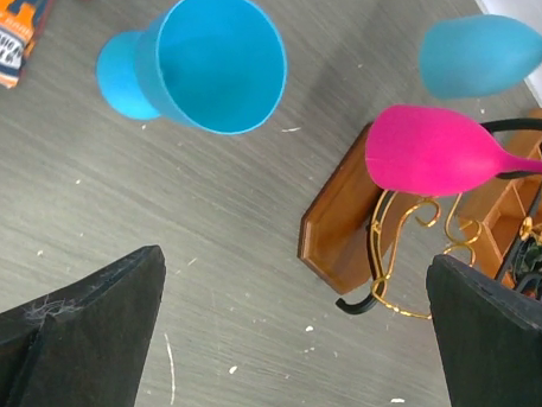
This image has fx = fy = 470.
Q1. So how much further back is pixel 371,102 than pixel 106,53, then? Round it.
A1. 0.17 m.

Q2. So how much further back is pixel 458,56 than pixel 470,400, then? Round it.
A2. 0.32 m.

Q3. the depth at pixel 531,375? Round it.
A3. 0.08 m.

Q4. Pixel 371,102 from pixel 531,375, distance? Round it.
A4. 0.51 m.

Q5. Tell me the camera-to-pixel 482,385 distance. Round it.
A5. 0.10 m.

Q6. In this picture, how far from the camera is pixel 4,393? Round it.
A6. 0.07 m.

